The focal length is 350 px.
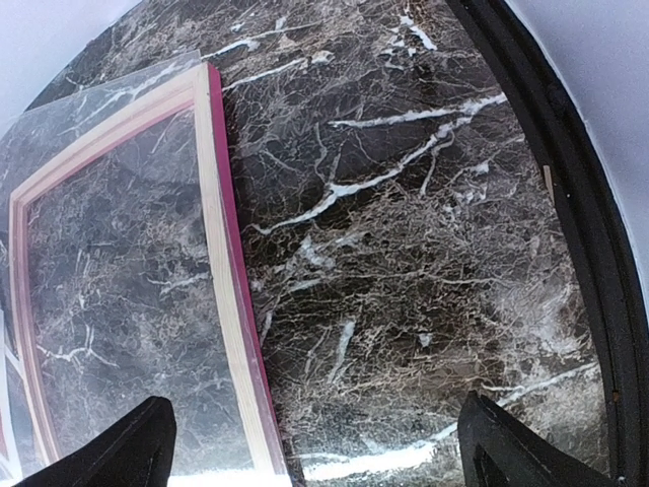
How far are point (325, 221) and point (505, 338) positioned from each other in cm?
13.0

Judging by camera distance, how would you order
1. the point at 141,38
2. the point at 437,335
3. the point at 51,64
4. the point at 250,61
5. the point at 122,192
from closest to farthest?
the point at 437,335, the point at 250,61, the point at 122,192, the point at 141,38, the point at 51,64

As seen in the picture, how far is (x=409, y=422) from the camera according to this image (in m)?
0.19

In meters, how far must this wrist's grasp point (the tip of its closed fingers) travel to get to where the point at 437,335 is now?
0.12

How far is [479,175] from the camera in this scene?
188 mm

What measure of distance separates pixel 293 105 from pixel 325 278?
4.76 inches

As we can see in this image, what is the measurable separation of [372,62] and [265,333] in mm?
196

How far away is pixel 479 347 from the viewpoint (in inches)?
7.05

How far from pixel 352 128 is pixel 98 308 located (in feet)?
0.87

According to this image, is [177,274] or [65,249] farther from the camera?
[65,249]

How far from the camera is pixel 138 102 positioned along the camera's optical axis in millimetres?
257

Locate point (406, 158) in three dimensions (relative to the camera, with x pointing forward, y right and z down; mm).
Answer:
(202, 55, -52)

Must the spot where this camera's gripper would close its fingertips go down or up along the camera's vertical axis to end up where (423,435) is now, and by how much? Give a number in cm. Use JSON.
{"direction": "down", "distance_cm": 6.4}

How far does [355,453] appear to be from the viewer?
0.19 metres

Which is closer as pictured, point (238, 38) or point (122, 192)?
point (238, 38)

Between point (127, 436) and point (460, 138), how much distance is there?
21.5cm

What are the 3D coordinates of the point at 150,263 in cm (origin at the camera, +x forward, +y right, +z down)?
(25.5, -13.1, 1.5)

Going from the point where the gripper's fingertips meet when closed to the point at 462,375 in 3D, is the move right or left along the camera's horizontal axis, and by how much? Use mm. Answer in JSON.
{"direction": "right", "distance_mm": 85}

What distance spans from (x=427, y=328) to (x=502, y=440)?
0.12m

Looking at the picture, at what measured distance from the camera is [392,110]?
20.7cm

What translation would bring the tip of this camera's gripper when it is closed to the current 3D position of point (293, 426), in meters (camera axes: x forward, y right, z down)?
(0.115, -0.015, 0.068)

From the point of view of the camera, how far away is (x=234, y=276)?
0.21 metres

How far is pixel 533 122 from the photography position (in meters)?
0.18

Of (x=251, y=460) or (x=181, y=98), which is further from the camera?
(x=181, y=98)

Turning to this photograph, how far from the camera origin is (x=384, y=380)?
19.4 cm

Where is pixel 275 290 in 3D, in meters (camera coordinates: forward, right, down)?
(0.220, -0.025, 0.030)

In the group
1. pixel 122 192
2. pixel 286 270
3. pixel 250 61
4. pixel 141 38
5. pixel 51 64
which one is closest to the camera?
pixel 286 270
